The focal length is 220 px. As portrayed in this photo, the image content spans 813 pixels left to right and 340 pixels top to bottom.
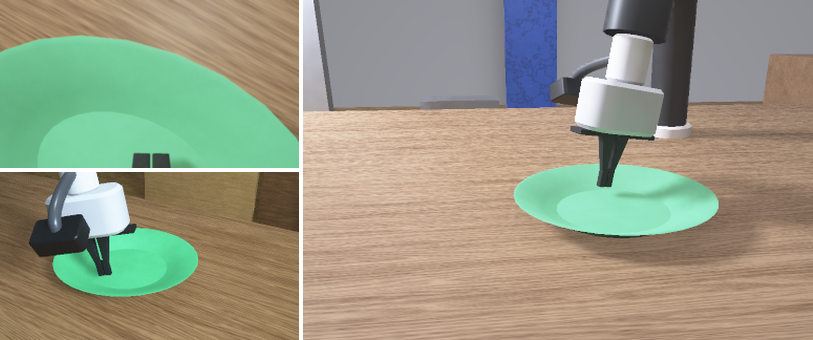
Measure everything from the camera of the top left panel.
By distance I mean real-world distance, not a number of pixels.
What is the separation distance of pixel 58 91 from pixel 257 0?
0.329 feet

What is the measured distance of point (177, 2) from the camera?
3.65 inches

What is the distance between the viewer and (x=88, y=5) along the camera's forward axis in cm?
10.1

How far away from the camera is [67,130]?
131 mm

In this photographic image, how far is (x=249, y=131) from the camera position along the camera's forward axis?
90 mm

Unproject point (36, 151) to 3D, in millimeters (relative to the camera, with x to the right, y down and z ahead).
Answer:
(-75, 45, 144)

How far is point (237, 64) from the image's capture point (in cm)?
9.8

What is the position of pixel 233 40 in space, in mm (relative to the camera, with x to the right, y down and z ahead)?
(36, -19, 94)

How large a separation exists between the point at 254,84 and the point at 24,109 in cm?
12.1

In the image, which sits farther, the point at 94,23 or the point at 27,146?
the point at 27,146

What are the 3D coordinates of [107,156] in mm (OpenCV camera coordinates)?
(-26, 44, 133)

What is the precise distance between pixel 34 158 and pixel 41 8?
3.94 inches

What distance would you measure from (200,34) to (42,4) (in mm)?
77

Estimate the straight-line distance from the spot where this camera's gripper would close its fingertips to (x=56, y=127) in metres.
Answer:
0.061

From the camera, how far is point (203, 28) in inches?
3.74

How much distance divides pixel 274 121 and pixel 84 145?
4.12 inches

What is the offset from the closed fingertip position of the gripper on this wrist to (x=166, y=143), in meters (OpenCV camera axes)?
(0.009, -0.005, 0.006)

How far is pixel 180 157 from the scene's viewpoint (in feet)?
0.401

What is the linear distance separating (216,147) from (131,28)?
0.072 m

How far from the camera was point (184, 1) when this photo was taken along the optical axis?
9.2 cm

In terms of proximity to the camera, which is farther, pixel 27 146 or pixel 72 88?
pixel 27 146

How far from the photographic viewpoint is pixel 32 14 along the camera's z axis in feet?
0.355
